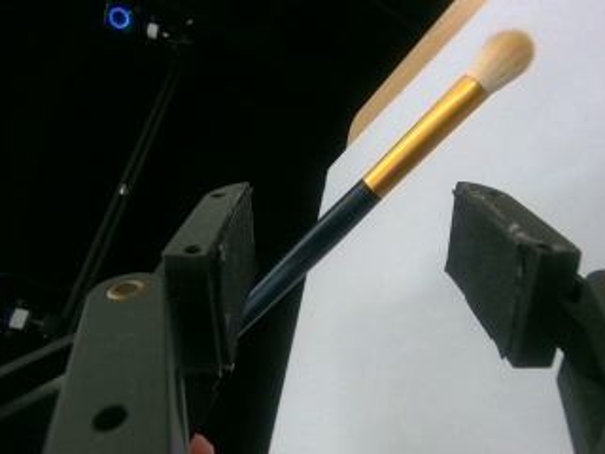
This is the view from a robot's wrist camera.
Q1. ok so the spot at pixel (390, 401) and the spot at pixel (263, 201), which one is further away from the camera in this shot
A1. The spot at pixel (263, 201).

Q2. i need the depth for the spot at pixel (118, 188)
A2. 1.152 metres.

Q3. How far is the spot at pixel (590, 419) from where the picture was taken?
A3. 0.064 metres.

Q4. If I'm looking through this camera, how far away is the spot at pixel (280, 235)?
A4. 1.304 metres.

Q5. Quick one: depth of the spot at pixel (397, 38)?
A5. 1.332 metres.

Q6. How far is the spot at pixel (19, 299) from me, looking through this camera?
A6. 1.038 metres.

